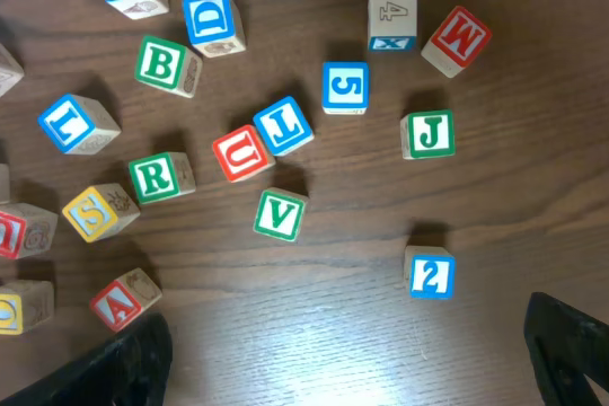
(1) How wide must the gripper open to fit around the yellow block seen at (89,214)? A rough figure will do.
Solution: Approximately 3 centimeters.
(2) How much is the width of the blue block seen at (280,122)? A rough figure will do.
Solution: Maybe 3 centimeters.
(3) Do you know how wide the blue-faced cube seen at (77,123) is? A rough figure will do.
Solution: Maybe 4 centimeters.
(4) Could you estimate how far the blue block seen at (280,122) is from the camera? A rough figure will do.
Solution: I'd say 24 centimeters.
(5) Where along the depth axis is the yellow block seen at (89,214), counting from the camera? A rough figure will do.
Solution: The depth is 25 centimeters.
(6) Work out how far the blue-faced cube seen at (77,123) is from the camera's viewpoint. A rough figure will do.
Solution: Approximately 25 centimeters.
